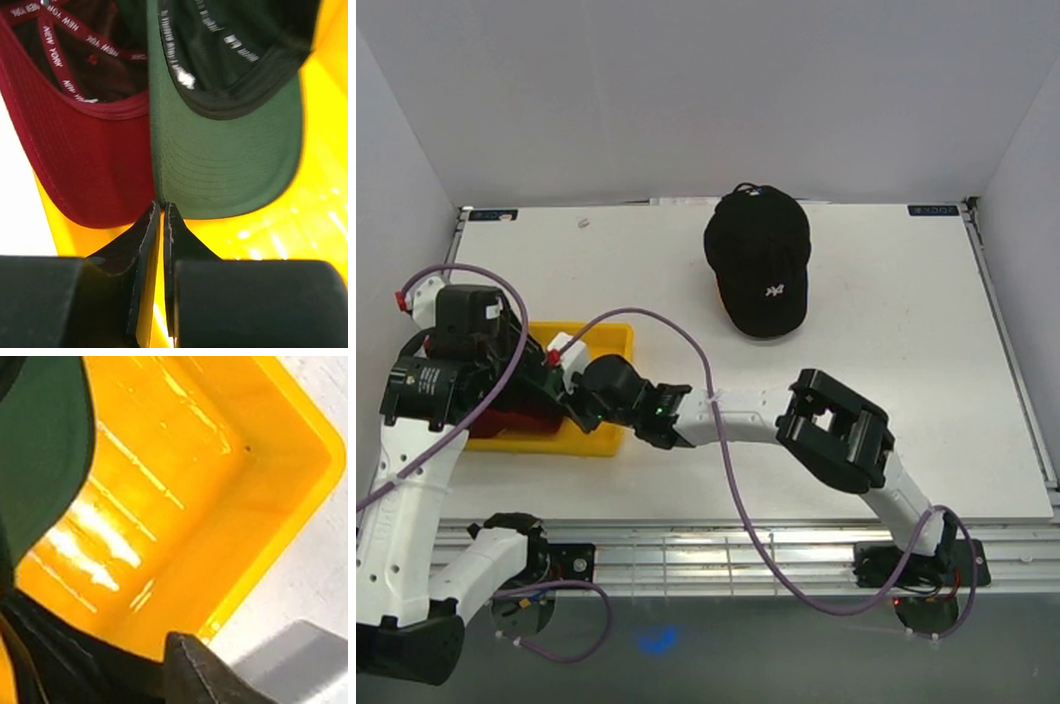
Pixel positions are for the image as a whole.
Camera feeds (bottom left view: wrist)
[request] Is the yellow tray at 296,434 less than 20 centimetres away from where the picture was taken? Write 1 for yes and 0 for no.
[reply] 0
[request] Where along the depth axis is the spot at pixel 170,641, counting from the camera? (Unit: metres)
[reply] 0.138 metres
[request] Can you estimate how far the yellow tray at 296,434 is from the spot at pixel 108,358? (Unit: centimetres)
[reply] 10.9 centimetres
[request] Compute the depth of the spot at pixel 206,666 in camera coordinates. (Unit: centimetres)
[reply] 11.9 centimetres
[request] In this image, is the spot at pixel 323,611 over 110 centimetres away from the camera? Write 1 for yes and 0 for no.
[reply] 0
